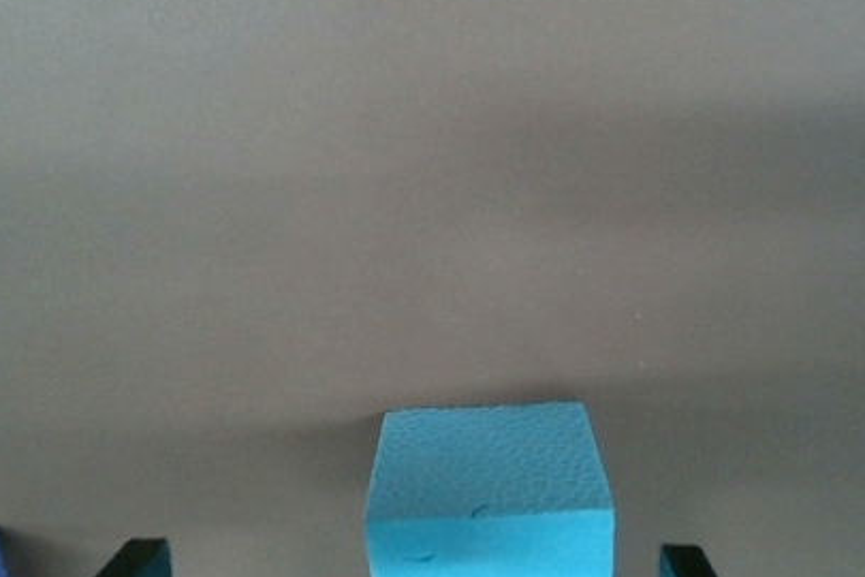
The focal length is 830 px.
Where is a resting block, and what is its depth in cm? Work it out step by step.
Location: (488, 498)
Opposite edges: (372, 575), (611, 563)
Size in the image = √((611 − 372)² + (575 − 563)²) = 239 px
Physical size ≈ 5.7 cm
Depth = focal length × physical size / size in the image = 830 × 5.7 / 239 = 19.8 cm
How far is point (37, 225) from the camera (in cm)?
23.1
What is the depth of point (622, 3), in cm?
21.5
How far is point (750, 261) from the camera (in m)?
0.234
